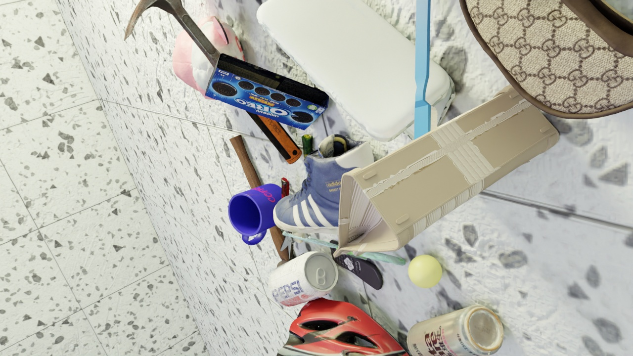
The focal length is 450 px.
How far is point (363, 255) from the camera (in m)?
0.609
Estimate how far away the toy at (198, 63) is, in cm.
77.0
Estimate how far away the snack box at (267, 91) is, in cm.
60.4
